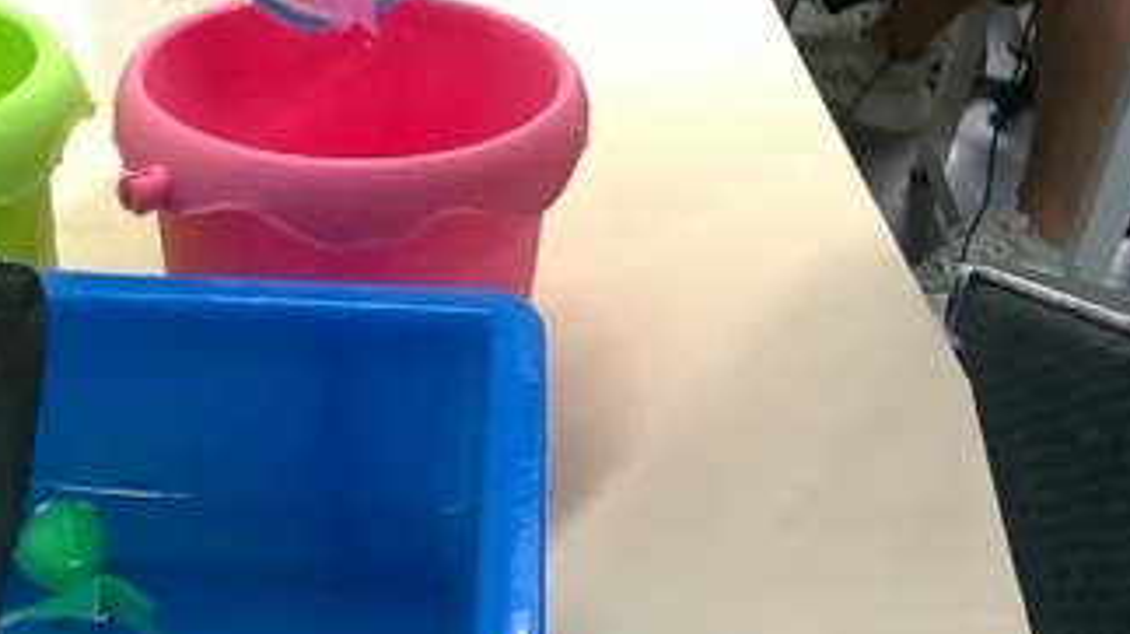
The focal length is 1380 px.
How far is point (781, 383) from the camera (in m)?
0.384
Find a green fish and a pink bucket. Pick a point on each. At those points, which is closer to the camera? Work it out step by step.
Green fish: pixel (64, 544), depth ≈ 28.0 cm
Pink bucket: pixel (463, 99), depth ≈ 36.2 cm
Depths: 28.0 < 36.2
Closer: green fish
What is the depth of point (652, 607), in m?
0.313
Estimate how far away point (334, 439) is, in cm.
27.5
